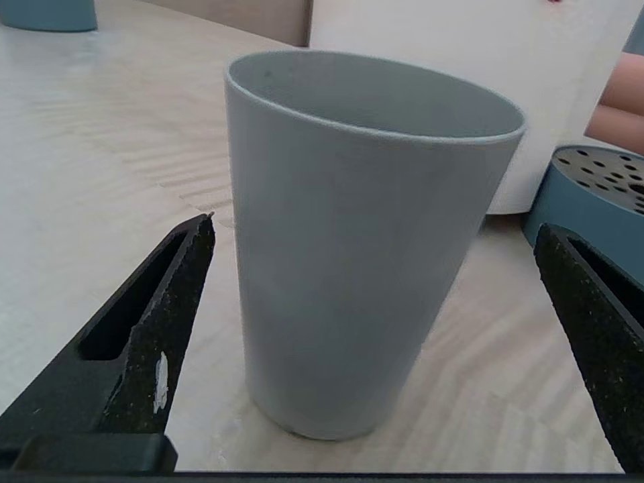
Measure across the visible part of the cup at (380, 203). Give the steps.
Actual span ≈ 11.8 cm
Edges: (372, 57), (393, 406)
Apparent span = √((393 - 372)² + (406 - 57)²) = 350 px
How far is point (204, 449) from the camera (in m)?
0.142
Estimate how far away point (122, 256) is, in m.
0.219
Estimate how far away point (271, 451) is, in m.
0.145
